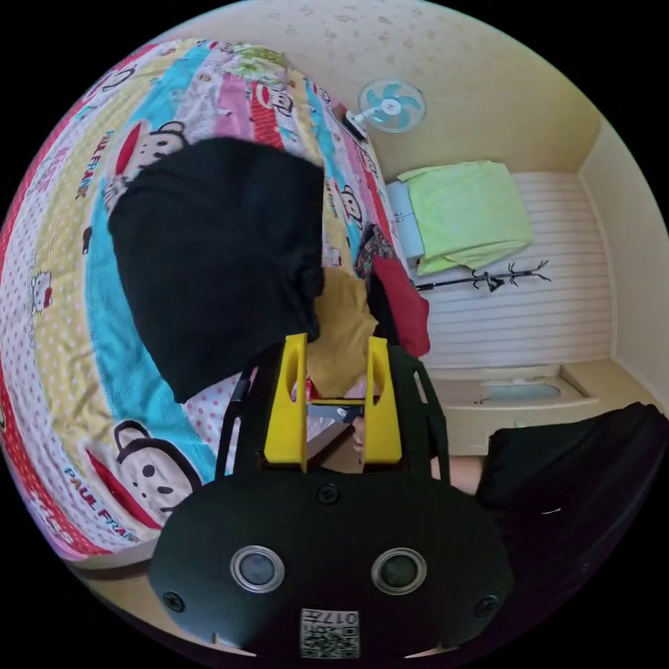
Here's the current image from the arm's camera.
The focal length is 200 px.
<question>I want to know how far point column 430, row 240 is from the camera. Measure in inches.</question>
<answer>roughly 61.4 in</answer>
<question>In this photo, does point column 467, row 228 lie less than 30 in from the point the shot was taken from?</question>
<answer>no</answer>
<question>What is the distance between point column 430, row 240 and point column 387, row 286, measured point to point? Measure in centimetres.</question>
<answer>roughly 142.7 cm</answer>
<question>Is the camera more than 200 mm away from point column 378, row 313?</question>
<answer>yes</answer>
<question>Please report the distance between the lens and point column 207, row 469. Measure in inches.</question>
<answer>roughly 8.6 in</answer>
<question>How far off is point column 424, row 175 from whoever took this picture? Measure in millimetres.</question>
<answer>roughly 1356 mm</answer>
